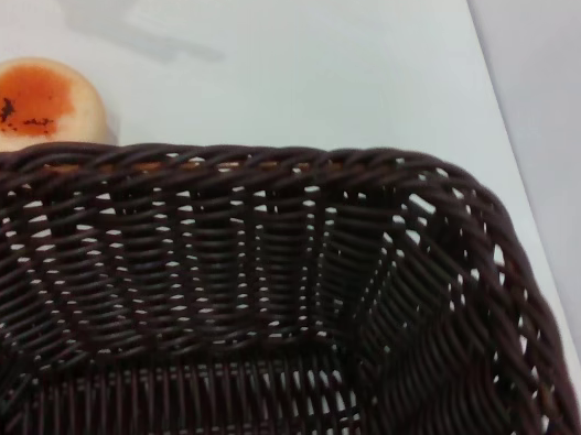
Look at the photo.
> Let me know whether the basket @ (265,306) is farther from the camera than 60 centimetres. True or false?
False
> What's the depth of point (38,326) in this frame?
That's 28.2 centimetres.
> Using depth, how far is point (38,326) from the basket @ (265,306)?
Around 9.5 centimetres, point to point.
